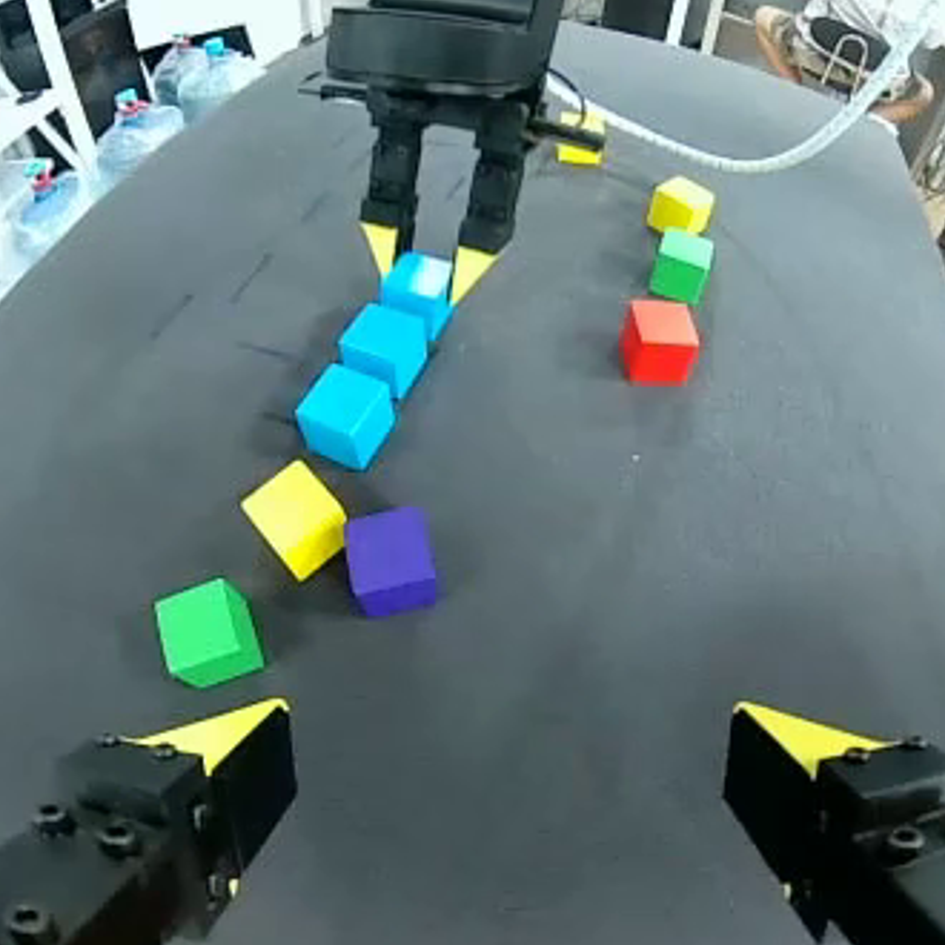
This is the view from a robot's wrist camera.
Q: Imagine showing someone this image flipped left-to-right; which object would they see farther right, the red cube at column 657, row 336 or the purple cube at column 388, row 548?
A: the purple cube
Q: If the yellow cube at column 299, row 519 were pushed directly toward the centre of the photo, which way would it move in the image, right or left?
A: right
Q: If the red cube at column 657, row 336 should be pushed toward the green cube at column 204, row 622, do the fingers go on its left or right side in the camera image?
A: right
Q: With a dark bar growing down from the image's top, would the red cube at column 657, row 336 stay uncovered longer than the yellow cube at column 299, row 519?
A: no
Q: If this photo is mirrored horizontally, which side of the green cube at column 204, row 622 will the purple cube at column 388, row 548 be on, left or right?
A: left
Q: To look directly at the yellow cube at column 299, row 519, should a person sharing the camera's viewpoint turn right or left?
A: left
